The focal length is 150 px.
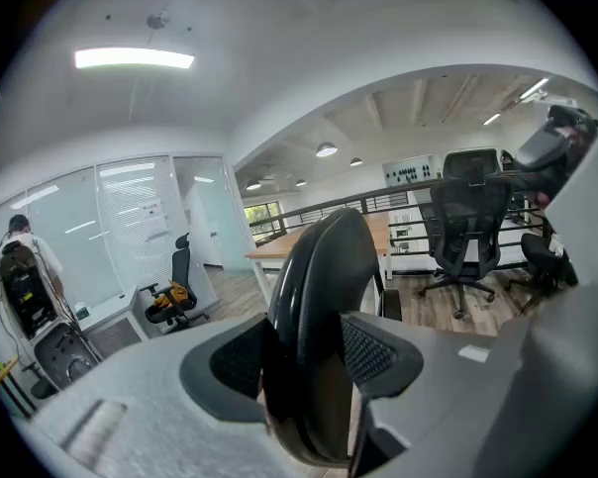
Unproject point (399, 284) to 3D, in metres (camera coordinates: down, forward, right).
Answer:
(0.493, 1.389, 1.081)

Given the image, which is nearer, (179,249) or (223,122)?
(179,249)

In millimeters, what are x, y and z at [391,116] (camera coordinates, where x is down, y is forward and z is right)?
(-4643, 4110, 3449)

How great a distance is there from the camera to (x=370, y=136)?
5490 mm

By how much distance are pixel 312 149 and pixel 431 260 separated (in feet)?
20.61

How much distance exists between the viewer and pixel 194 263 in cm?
198.8

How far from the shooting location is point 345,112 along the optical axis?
3.80 m

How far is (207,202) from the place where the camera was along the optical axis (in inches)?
113.38

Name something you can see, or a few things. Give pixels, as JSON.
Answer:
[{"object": "person", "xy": [46, 251]}]

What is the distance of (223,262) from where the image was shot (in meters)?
3.25

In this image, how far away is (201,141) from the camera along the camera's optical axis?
2.13 m

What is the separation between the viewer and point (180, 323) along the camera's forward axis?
138.5 centimetres

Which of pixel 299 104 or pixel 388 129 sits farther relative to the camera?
pixel 388 129

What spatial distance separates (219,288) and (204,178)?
7.428 feet

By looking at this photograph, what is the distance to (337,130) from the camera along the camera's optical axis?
4.83m

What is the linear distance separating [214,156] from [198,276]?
2111mm

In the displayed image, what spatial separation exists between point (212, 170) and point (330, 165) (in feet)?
18.38

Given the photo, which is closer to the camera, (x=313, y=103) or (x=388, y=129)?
(x=313, y=103)
